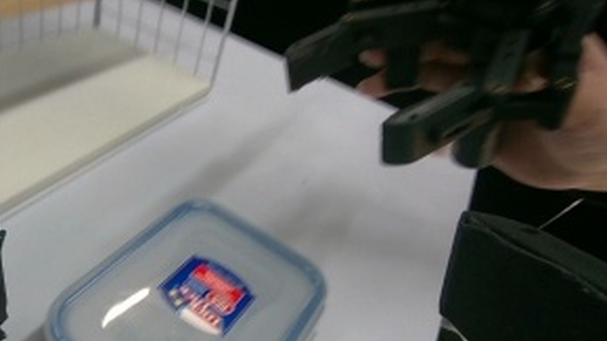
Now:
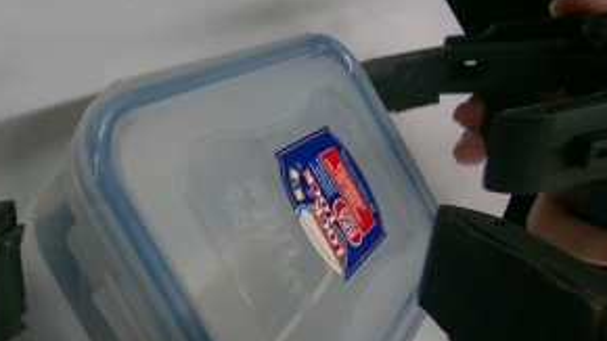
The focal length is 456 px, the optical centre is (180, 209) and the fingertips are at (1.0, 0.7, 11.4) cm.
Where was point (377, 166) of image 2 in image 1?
[242, 257]
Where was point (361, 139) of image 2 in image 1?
[224, 248]
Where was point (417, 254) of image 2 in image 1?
[290, 299]
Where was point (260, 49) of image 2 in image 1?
[139, 234]
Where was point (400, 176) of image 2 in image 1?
[268, 255]
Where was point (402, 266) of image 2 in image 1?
[276, 310]
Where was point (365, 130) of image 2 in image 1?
[227, 241]
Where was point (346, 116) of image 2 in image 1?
[210, 240]
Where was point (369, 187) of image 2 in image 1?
[236, 274]
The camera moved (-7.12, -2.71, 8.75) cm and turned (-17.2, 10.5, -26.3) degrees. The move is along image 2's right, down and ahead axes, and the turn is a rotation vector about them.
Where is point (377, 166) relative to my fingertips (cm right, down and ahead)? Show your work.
In image 1: (242, 257)
Lens distortion: small
Corrected for the turn = (242, 257) rotated by (17.2, -10.5, 26.3) degrees = (164, 127)
Shift in x = 164 - 377 = -213 px
Pixels from centre = 164 - 180 = -16 px
Depth = (focal length * move right - pixels from centre * move ahead) / shift = (456 * (-7.12) - (-16) * 8.75) / (-213) = (-3246.72 - (-140)) / (-213) = -3106.72 / (-213) = 14.6 cm
Right of the camera = (x - centre x) * depth / focal length = (377 - 180) * 14.6 / 456 = 6.3 cm
Down from the camera = (y - centre y) * depth / focal length = (166 - 209) * 14.6 / 456 = -1.4 cm
From the fingertips = (right, down, depth) - fingertips = (6.3, -1.4, 14.6) - (1.0, 0.7, 11.4) = (5.3, -2.1, 3.2) cm
If I closed now, would that point be between the fingertips? no
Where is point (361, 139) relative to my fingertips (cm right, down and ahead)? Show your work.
In image 1: (224, 248)
Lens distortion: small
Corrected for the turn = (224, 248) rotated by (17.2, -10.5, 26.3) degrees = (152, 111)
Shift in x = 152 - 361 = -209 px
Pixels from centre = 152 - 180 = -28 px
Depth = (focal length * move right - pixels from centre * move ahead) / shift = (456 * (-7.12) - (-28) * 8.75) / (-209) = (-3246.72 - (-245)) / (-209) = -3001.72 / (-209) = 14.4 cm
Right of the camera = (x - centre x) * depth / focal length = (361 - 180) * 14.4 / 456 = 5.7 cm
Down from the camera = (y - centre y) * depth / focal length = (139 - 209) * 14.4 / 456 = -2.2 cm
From the fingertips = (right, down, depth) - fingertips = (5.7, -2.2, 14.4) - (1.0, 0.7, 11.4) = (4.7, -2.9, 3.0) cm
If I closed now, would that point be between the fingertips? no
